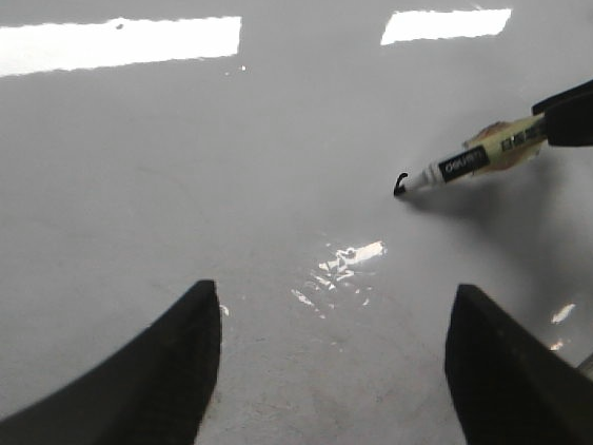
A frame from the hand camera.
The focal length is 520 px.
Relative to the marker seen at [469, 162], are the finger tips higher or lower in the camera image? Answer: In the camera image, the finger tips appear lower than the marker seen at [469, 162].
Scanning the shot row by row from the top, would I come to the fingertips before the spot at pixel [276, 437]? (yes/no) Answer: Yes.
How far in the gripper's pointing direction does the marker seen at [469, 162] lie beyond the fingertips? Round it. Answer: Approximately 19 cm.
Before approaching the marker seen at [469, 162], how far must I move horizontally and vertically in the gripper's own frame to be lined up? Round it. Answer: The in-plane displacement from the gripper axis to the marker seen at [469, 162] amounts to 8 cm to the right and 3 cm down.
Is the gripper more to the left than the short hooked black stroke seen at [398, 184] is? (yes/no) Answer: yes
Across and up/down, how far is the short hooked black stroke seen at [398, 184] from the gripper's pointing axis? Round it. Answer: Go 4 cm to the right and 5 cm down.
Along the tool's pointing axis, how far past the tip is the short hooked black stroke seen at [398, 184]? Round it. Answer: Estimated 20 cm.
